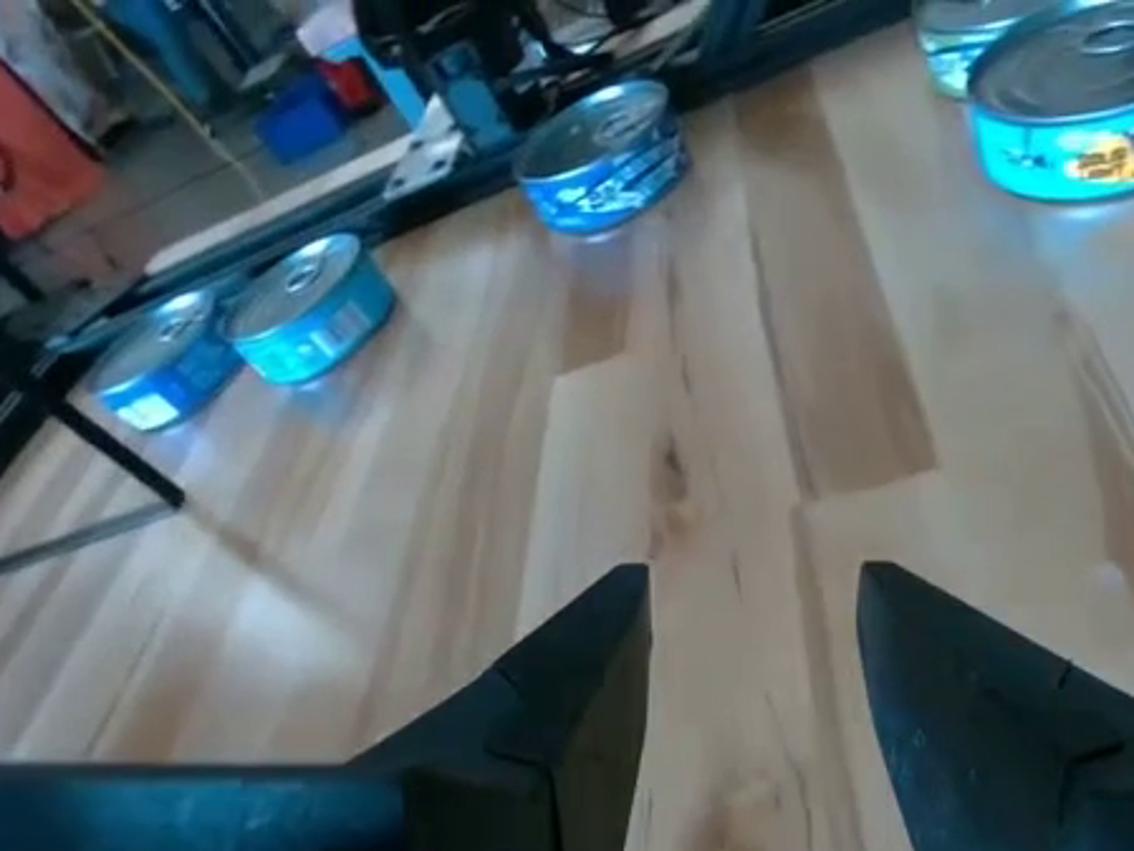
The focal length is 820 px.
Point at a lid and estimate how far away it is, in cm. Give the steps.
Location: (597, 127)
Endpoints: (515, 167), (664, 93)
Size in the image = sqrt((664 - 515)**2 + (167 - 93)**2) = 166 px
Physical size ~ 8.3 cm
Depth = focal length * physical size / size in the image = 820 * 8.3 / 166 = 41.0 cm
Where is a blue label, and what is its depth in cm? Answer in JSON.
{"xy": [1092, 160], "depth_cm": 25.7}
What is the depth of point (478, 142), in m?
0.472
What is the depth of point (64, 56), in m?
4.414
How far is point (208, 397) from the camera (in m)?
0.453
